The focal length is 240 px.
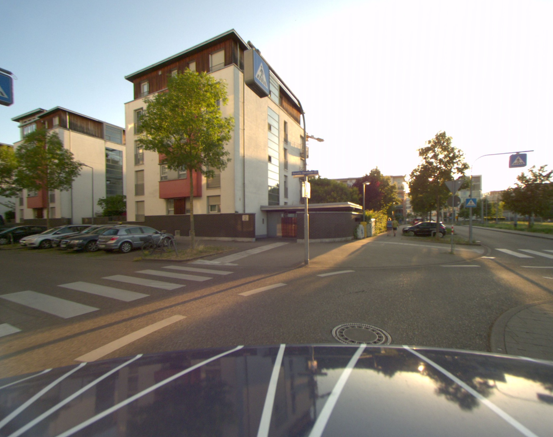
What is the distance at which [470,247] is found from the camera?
1557 centimetres

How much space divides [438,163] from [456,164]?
1044 mm

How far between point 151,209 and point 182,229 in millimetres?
5920

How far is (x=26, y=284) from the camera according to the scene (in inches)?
282

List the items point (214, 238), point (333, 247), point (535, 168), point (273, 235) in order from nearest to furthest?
point (333, 247), point (214, 238), point (273, 235), point (535, 168)

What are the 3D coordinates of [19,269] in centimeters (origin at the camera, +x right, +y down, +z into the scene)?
(-1021, 203, 974)

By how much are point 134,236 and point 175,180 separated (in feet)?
22.3

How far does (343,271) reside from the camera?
8.82 m

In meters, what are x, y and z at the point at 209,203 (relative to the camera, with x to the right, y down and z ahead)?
(-5.06, -1.08, 18.28)

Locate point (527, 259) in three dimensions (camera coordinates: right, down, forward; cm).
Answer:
(1194, 194, 1093)

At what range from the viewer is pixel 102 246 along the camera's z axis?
1261 centimetres

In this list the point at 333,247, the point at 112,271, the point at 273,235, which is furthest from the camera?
the point at 273,235

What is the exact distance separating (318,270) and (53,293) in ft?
25.5

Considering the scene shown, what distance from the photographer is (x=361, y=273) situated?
8.45 meters

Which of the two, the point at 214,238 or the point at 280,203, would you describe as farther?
the point at 280,203

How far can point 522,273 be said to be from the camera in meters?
8.14

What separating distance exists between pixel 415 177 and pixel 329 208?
6.55 meters

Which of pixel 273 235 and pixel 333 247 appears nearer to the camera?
pixel 333 247

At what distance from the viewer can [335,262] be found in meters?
10.1

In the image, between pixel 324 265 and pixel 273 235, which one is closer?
pixel 324 265

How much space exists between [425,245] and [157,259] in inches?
638

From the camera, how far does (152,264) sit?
33.4 ft

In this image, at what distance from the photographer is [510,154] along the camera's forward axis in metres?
15.1
